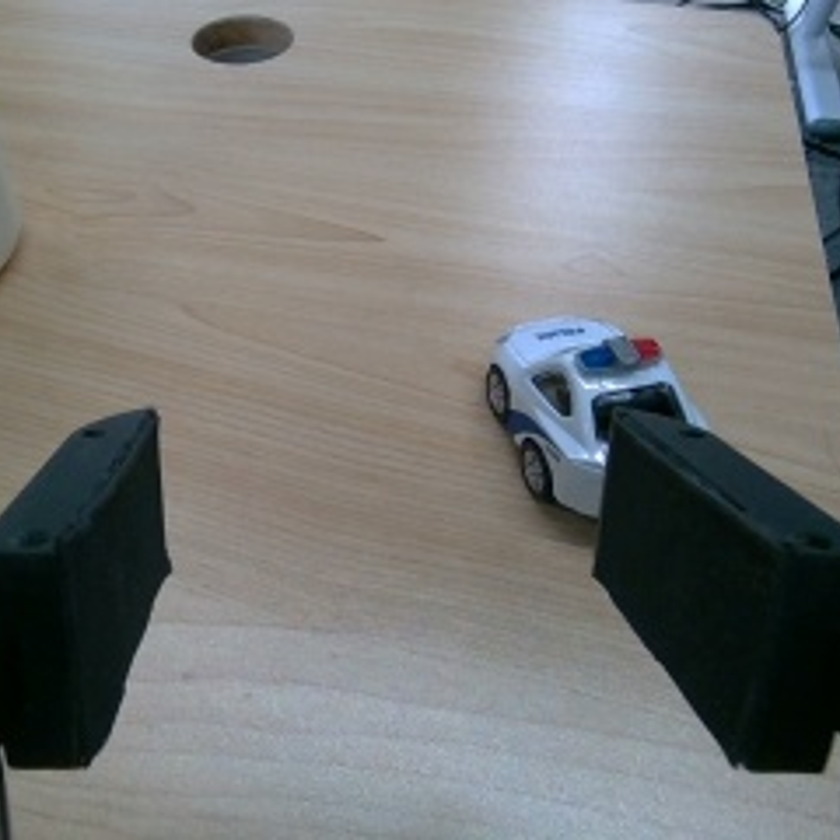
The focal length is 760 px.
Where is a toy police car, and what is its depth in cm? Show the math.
Pixel: (582, 411)
Opposite edges: (517, 445), (664, 357)
Size in pixels = sqrt((664 - 517)**2 + (445 - 357)**2) = 171 px
Real size ~ 4.2 cm
Depth = focal length * real size / size in pixels = 760 * 4.2 / 171 = 18.7 cm
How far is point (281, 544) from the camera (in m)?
0.198
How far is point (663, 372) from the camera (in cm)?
18.7
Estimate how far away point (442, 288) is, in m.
0.256
